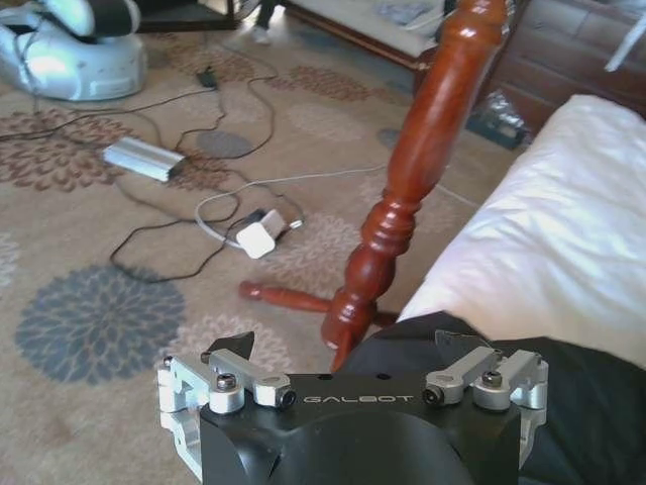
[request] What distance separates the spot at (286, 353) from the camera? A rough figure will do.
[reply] 1.0 m.
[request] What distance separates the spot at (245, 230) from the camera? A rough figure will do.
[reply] 1.2 m.
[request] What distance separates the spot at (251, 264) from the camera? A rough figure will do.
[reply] 1.3 m.
